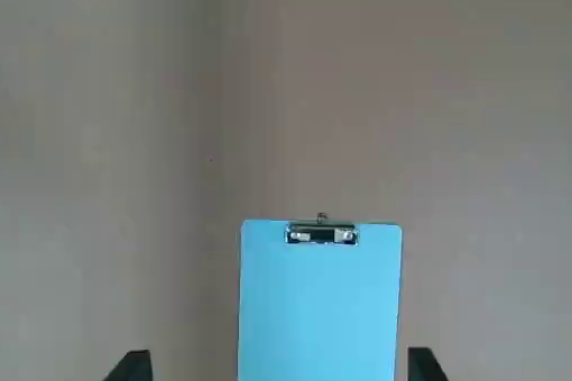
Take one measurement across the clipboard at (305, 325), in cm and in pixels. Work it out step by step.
True size ≈ 22.0 cm
Edge pixels: (239, 323), (395, 328)
Size in the image = √((395 - 239)² + (328 - 323)²) = 156 px
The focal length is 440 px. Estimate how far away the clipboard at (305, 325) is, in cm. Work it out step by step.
Distance = focal length × true size / size in the image = 440 × 22.0 / 156 = 62.1 cm
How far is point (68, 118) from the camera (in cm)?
58.1
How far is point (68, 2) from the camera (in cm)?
57.1
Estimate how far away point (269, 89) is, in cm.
58.7
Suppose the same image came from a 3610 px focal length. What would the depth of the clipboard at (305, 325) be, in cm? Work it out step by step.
Distance = focal length × true size / size in the image = 3610 × 22.0 / 156 = 509.1 cm
